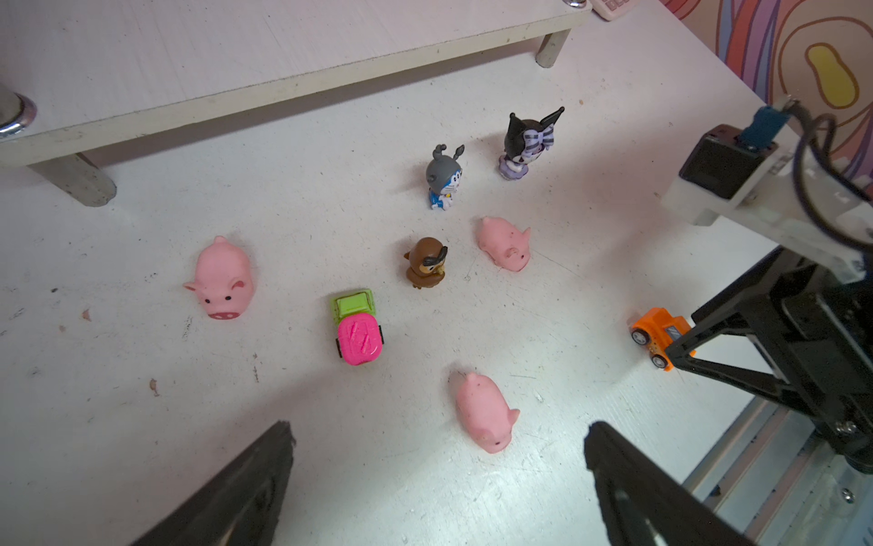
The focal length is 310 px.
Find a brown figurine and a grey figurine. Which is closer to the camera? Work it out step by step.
Brown figurine: at (425, 271), depth ≈ 21.4 cm
Grey figurine: at (444, 169), depth ≈ 24.0 cm
Compare the depths: 21.4 < 24.0
Answer: brown figurine
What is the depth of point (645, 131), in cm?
37.4
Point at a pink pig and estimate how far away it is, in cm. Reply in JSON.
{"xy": [222, 287], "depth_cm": 19.2}
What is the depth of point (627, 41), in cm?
44.6
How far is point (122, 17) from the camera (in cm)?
20.2
